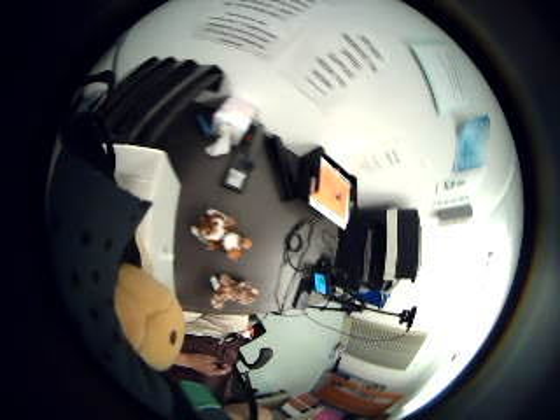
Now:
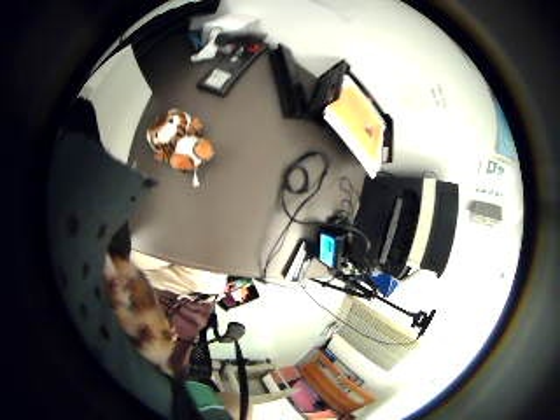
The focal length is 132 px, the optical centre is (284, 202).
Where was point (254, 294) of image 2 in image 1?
[262, 330]
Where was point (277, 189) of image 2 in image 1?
[283, 251]
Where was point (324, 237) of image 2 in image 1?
[317, 275]
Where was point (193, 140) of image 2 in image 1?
[236, 238]
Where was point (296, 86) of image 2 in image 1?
[287, 173]
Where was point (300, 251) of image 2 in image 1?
[302, 287]
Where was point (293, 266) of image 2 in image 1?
[299, 298]
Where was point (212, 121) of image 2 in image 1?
[237, 214]
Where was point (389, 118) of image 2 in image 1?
[353, 177]
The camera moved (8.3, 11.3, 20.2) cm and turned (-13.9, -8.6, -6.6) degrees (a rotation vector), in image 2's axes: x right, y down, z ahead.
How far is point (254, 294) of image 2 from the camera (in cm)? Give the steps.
In image 1: (262, 330)
Lens distortion: too large to triangulate
Depth by eye ≈ 103.9 cm
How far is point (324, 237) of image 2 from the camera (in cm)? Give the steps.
In image 1: (317, 275)
Lens distortion: too large to triangulate
Depth by eye ≈ 41.1 cm
